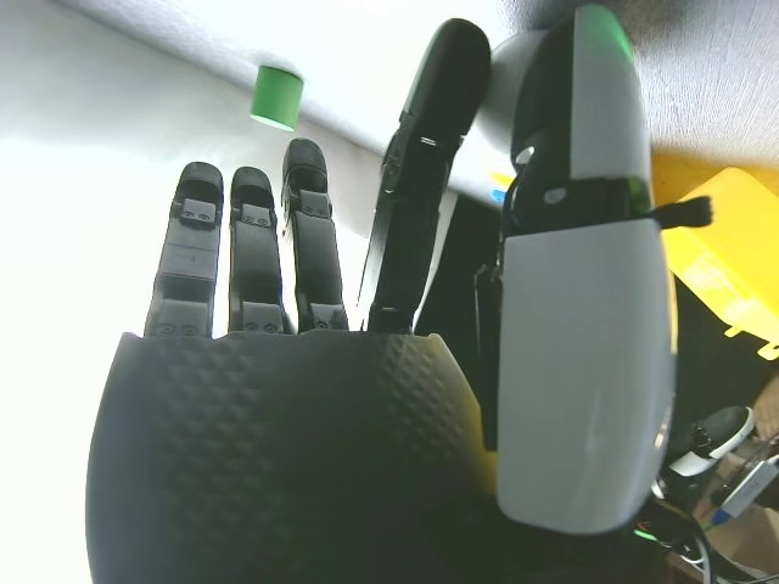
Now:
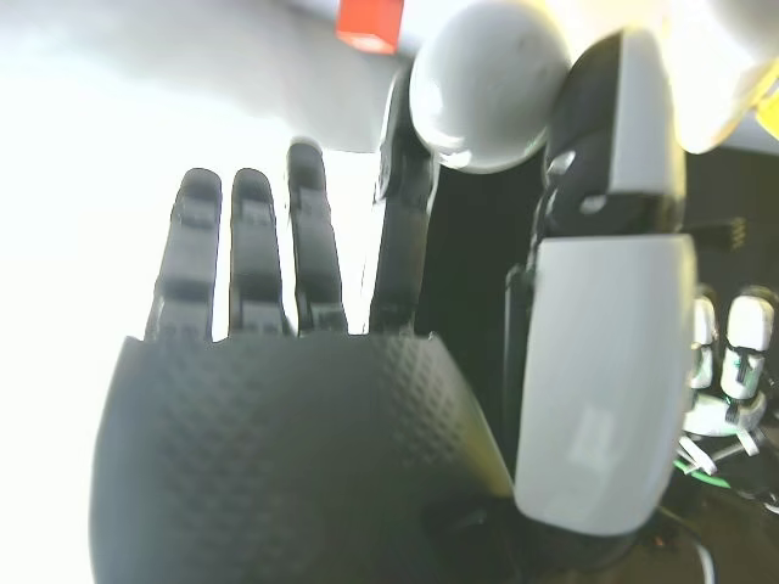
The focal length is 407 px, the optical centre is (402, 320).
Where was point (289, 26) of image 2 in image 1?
[346, 149]
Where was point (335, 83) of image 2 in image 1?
[370, 189]
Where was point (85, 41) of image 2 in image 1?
[217, 150]
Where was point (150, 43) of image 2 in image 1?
[256, 154]
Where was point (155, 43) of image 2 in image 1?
[259, 155]
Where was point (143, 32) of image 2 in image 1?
[254, 147]
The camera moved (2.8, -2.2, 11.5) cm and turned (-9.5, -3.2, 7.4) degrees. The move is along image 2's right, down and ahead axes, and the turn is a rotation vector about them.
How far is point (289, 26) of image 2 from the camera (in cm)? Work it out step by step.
Match in image 1: (346, 149)
Lens distortion: too large to triangulate
Depth by eye ~ 37.2 cm
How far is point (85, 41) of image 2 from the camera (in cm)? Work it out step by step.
Match in image 1: (217, 150)
Lens distortion: too large to triangulate
Depth by eye ~ 26.4 cm
